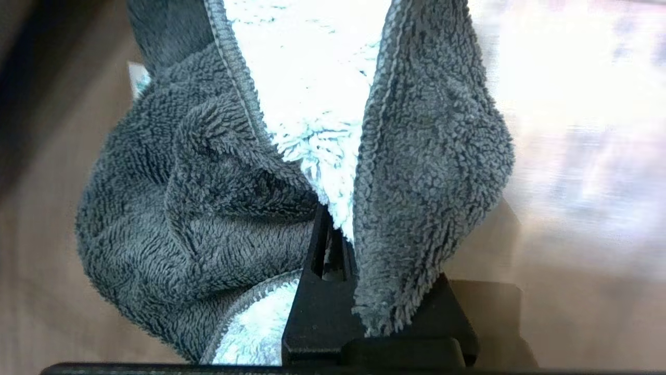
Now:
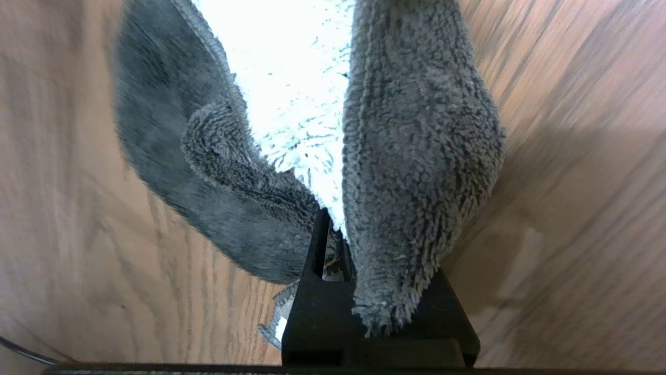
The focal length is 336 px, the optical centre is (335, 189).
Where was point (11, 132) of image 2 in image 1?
out of view
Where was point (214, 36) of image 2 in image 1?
out of view
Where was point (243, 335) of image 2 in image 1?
out of view
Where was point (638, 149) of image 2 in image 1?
out of view
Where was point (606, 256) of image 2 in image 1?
out of view
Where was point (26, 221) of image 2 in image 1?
out of view
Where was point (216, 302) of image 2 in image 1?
out of view
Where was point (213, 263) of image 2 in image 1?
out of view
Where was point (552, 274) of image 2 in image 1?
out of view
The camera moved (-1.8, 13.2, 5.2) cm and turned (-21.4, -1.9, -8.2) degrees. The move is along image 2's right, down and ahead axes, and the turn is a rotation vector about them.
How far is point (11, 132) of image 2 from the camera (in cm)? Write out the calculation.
Match in image 1: out of view, so can't triangulate
Estimated depth ≈ 20.0 cm
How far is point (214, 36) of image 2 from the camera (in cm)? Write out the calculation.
Match in image 1: out of view, so can't triangulate
Estimated depth ≈ 12.4 cm
